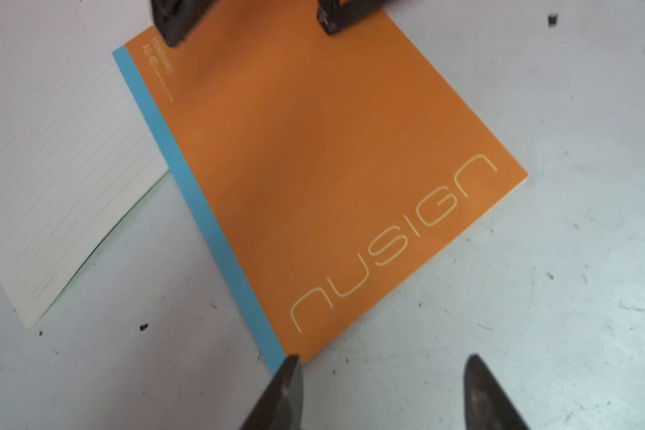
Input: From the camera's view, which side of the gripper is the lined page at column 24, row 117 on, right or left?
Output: Left
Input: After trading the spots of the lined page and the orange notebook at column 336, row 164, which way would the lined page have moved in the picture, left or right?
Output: Right
